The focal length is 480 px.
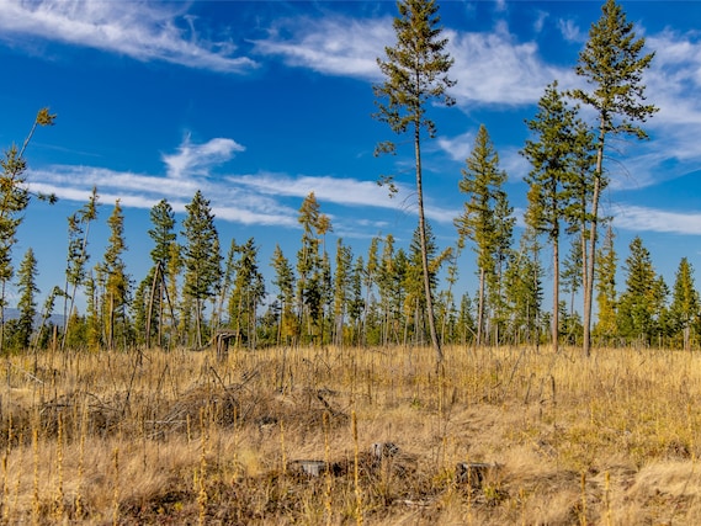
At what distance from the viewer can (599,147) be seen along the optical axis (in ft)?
68.1

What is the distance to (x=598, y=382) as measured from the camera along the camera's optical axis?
10.7 meters

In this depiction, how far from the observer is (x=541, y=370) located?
12.5 metres

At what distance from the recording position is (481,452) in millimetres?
6215

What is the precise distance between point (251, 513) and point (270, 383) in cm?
566

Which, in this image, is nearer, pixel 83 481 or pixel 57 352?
pixel 83 481

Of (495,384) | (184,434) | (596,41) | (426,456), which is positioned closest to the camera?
(426,456)

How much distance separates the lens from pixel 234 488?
15.1 ft

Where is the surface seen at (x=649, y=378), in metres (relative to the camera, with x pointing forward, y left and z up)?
(11.24, -6.98, -2.70)

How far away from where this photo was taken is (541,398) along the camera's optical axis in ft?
31.6

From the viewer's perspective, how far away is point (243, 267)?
46759 millimetres

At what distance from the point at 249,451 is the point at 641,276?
52.6m

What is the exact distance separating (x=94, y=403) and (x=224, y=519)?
4827mm

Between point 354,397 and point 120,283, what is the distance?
32007 millimetres

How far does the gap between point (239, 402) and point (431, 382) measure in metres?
4.86

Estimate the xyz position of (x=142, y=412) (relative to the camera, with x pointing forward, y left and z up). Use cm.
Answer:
(693, 298, -214)

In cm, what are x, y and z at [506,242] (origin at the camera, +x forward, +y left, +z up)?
(3833, -1243, 165)

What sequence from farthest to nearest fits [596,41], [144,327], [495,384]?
[144,327], [596,41], [495,384]

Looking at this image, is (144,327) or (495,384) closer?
(495,384)

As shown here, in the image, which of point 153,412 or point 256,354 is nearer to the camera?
point 153,412

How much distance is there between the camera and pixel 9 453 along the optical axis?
550 cm

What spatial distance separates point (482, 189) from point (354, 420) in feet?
97.8

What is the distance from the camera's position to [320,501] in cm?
427
